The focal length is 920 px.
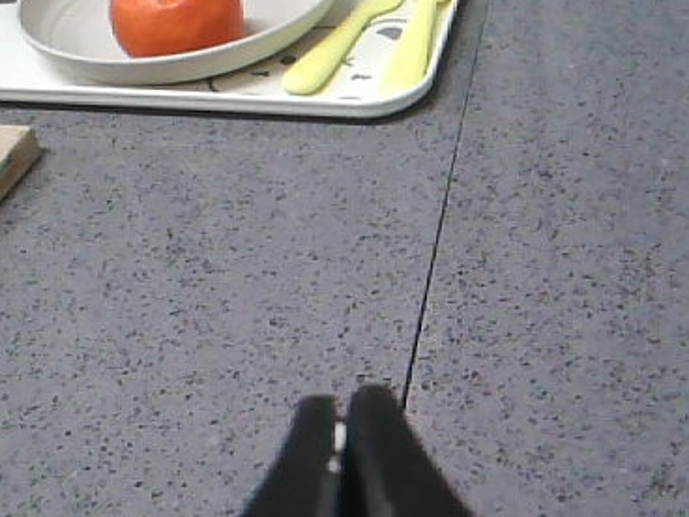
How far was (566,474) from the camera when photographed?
30.1 centimetres

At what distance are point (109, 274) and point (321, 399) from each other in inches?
12.01

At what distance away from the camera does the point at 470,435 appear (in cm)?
31.6

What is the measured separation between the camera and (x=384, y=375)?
0.338 metres

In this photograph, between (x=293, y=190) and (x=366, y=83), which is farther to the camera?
(x=366, y=83)

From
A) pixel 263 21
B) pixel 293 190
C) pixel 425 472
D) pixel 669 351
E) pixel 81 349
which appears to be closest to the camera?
pixel 425 472

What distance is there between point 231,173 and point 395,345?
0.143 metres

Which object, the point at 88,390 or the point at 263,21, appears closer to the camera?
the point at 88,390

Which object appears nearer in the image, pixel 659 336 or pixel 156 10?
pixel 659 336

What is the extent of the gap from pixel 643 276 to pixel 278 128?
0.657 ft

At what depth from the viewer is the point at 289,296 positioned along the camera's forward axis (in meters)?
0.375

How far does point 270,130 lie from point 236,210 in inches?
2.62

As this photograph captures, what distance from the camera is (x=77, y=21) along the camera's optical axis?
1.898 feet

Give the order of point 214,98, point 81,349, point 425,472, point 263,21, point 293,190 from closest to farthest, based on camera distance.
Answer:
point 425,472 → point 81,349 → point 293,190 → point 214,98 → point 263,21

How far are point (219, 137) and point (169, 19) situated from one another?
2.69 inches

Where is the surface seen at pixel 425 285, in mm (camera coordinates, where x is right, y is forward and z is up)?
(33, 371, -11)

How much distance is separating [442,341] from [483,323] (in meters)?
0.018

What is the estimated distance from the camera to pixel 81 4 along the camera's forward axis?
1.933 feet

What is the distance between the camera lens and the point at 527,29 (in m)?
0.523

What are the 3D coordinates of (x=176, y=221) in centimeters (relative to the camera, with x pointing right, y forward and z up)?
(-7.7, 42.0, 1.7)

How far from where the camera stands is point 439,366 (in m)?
0.340

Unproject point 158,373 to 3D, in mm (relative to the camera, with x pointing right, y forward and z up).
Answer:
(-70, 351, -43)

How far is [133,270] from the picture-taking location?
0.398 m
